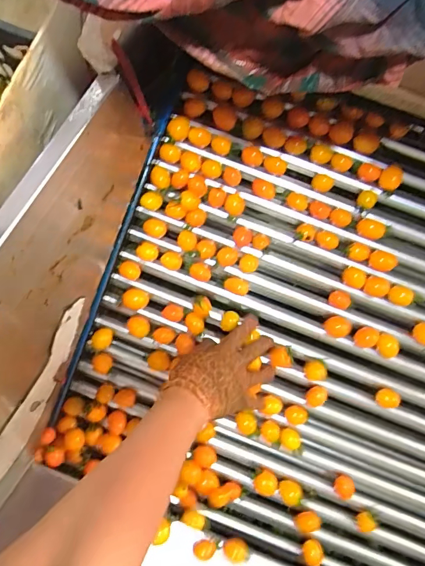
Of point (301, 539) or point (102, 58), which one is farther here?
point (301, 539)

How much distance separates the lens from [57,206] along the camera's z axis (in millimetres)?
390

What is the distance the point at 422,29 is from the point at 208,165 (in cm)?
28.5

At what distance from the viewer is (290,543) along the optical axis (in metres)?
0.54

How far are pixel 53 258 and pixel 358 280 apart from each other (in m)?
0.35

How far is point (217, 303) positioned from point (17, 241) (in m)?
0.25

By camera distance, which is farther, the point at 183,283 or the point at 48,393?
the point at 183,283

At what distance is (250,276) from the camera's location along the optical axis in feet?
1.70

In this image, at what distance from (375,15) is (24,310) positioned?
0.38 meters

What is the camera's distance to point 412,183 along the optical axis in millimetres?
495

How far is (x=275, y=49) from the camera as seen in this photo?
1.073ft

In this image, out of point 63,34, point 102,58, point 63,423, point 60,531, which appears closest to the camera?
point 60,531

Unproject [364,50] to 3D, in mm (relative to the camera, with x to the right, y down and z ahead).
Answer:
(105, -161, 279)

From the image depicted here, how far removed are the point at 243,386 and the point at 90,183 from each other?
10.76 inches

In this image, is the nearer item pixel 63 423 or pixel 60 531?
pixel 60 531

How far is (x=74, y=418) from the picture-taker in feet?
1.75

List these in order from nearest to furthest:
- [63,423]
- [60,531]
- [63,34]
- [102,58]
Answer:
[60,531]
[102,58]
[63,34]
[63,423]

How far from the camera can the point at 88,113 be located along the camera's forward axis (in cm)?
38.6

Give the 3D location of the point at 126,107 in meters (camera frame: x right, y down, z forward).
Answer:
(-0.091, -0.186, 0.425)

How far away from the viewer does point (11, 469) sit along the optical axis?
0.47m

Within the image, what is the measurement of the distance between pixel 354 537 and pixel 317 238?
39.7 centimetres

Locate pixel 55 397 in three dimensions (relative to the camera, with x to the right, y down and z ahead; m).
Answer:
(-0.200, 0.146, 0.511)

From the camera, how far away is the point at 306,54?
320mm
